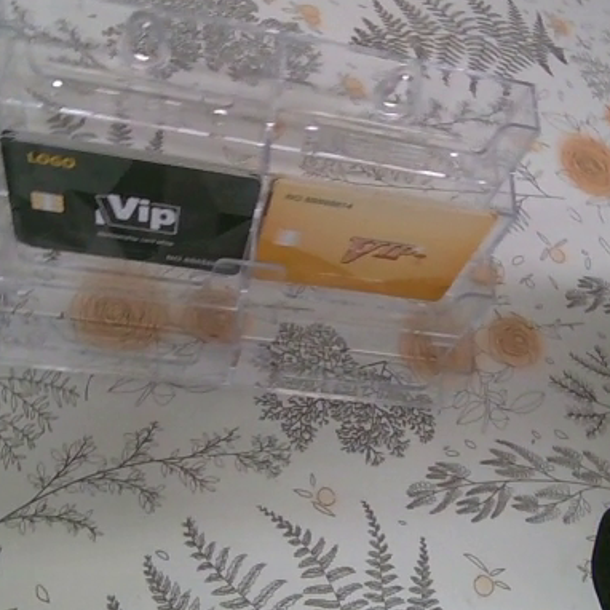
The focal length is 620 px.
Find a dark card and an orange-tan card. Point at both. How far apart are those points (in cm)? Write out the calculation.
Dark card: pixel (93, 203), depth ≈ 22.6 cm
Orange-tan card: pixel (334, 235), depth ≈ 24.0 cm
Gap across the image ≈ 8.9 cm
Depth gap = 24.0 − 22.6 = 1.4 cm
Distance = √(gap across the image² + depth gap²) = √(8.9² + 1.4²) = 9.0 cm
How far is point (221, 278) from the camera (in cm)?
28.6
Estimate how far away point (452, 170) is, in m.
0.250
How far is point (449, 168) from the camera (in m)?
0.249
